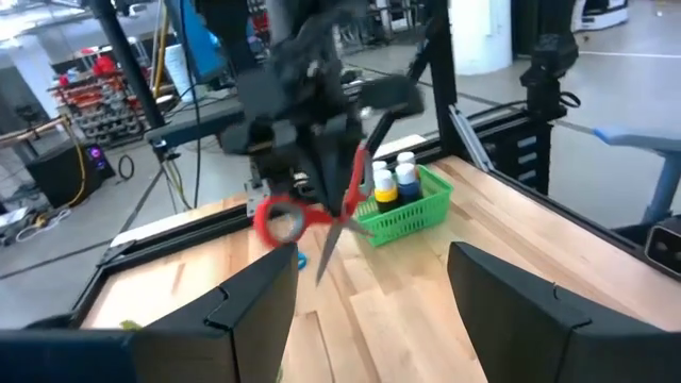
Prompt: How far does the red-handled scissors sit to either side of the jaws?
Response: Left: 3.8 centimetres.

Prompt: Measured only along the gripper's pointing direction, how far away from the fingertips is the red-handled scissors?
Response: 15.8 centimetres.

